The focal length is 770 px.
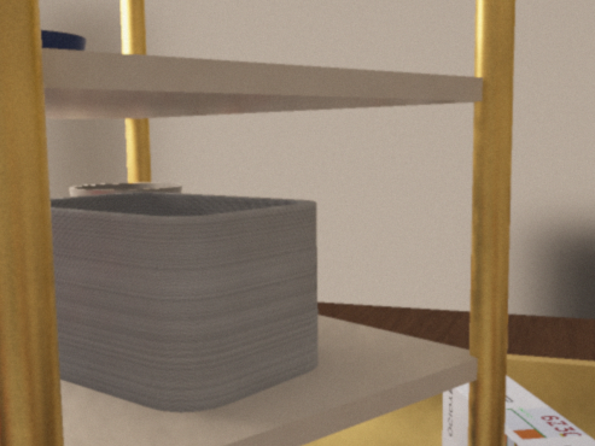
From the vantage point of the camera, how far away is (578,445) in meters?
0.54

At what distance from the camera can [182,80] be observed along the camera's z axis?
10.38 inches

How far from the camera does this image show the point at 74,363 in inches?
14.19

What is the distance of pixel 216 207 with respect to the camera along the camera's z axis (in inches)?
16.76

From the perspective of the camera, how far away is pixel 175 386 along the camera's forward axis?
322 millimetres

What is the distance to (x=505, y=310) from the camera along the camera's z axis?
1.290 ft

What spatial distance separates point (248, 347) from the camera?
340mm

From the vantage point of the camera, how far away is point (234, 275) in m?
0.33
